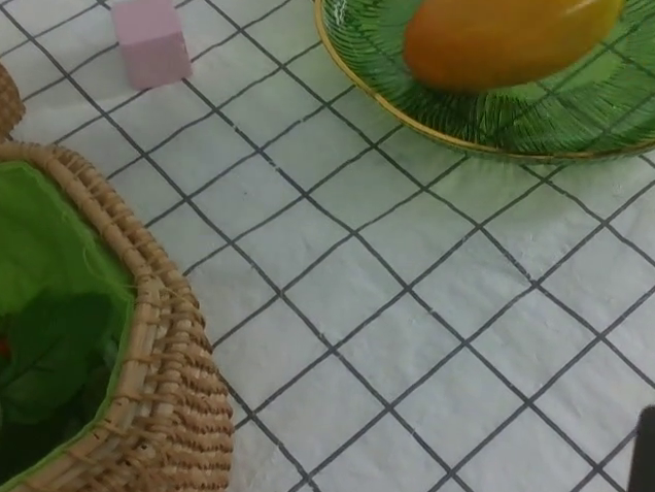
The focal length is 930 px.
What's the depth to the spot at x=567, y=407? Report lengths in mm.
Approximately 421 mm

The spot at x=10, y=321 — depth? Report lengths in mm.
Approximately 413 mm

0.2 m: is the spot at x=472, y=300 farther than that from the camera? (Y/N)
Y

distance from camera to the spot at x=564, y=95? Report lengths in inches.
Approximately 21.0 in

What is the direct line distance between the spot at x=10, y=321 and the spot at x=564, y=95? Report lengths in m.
Approximately 0.324 m

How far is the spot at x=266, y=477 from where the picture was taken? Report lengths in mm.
Approximately 410 mm

